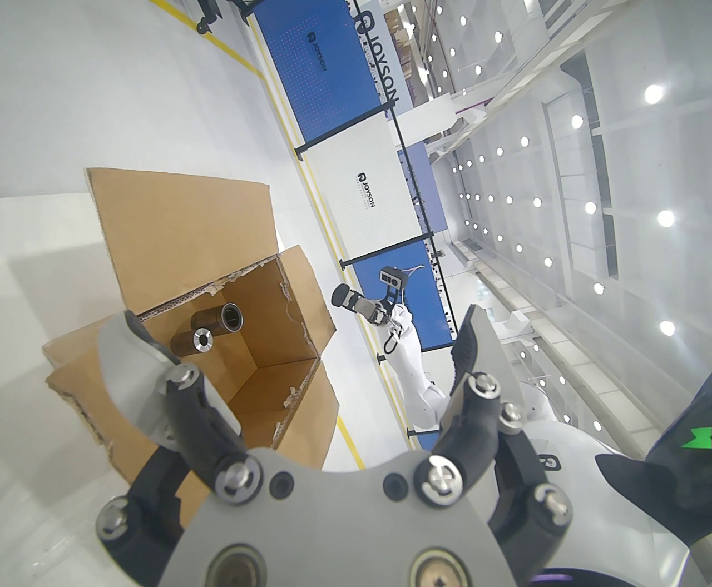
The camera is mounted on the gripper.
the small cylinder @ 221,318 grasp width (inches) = 1.9
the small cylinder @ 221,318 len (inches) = 3.3
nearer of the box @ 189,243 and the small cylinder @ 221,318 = box
